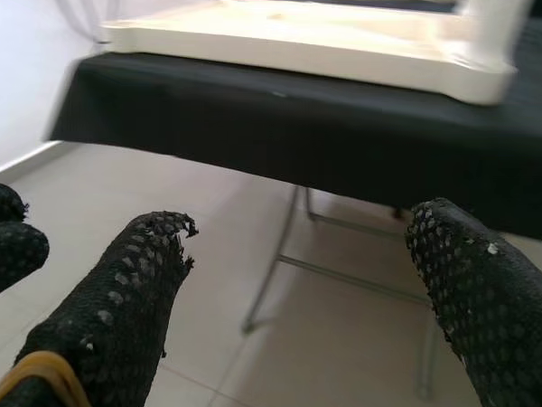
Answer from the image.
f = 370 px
Of the two, the spot at (386, 129) and the spot at (322, 80), the farther is the spot at (322, 80).
The distance between the lens and the spot at (160, 354) is 7.7 cm.
From the lens, the spot at (372, 116) is about 32.1 cm away.
The vector from the spot at (525, 260) to the spot at (430, 225) has a length of 2.2 cm.
